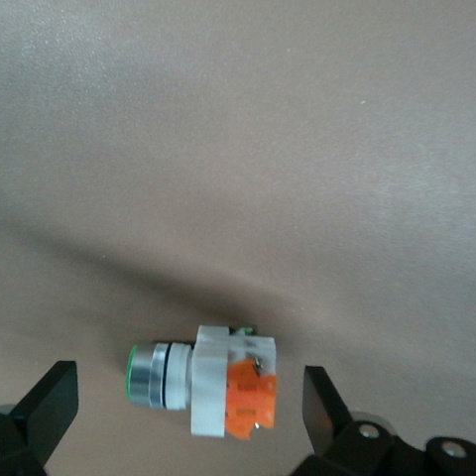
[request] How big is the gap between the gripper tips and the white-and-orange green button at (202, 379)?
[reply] ~0.014 metres
